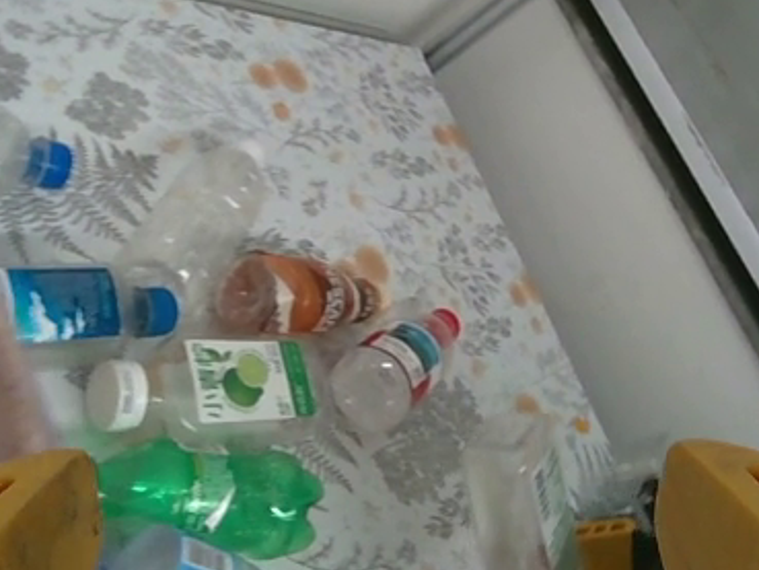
pre-approach fingertip alignment for the green bottle (inches) = left: 2.7, down: 10.8
forward distance from the fingertips along the gripper's pointing direction to the blue label @ column 56, row 305 (inches) = 11.1
finger-to-blue cap @ column 153, row 301 gap (inches) = 16.4
lateral correction for the blue label @ column 56, row 305 (inches) = left: 6.5
end effector to the green bottle axial (inches) = 10.0
